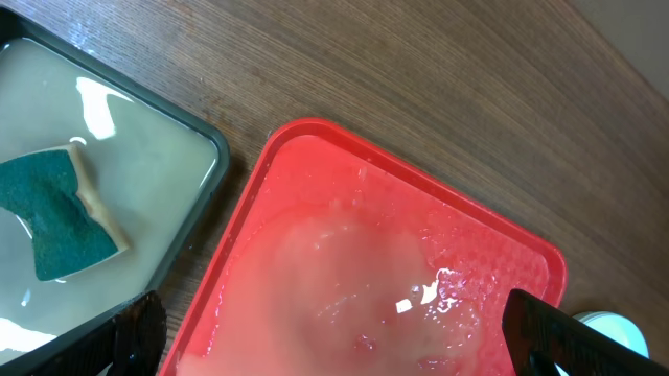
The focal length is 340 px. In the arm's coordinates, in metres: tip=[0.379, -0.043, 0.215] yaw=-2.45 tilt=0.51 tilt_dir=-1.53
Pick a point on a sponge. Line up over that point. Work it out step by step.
Sponge: pixel (47, 192)
Spot straight below the gripper: (256, 211)
Error right in the picture ≈ -0.145 m
Error up in the picture ≈ 0.021 m
Picture right, in the arm's axes = (cos(yaw), sin(yaw)) = (cos(-2.45), sin(-2.45)) = (-0.770, -0.638)
Picture up, in the arm's axes = (-sin(yaw), cos(yaw)) = (0.638, -0.770)
Move = error right × picture right + error up × picture up = -0.145 × (-0.770, -0.638) + 0.021 × (0.638, -0.770) = (0.125, 0.076) m
Target = tip + move = (0.379, -0.043) + (0.125, 0.076) = (0.504, 0.033) m
Length of the move = √(0.125² + 0.076²) = 0.146 m
Lined up before the move (within 0.02 m)? 0.146 ≥ 0.02, so no
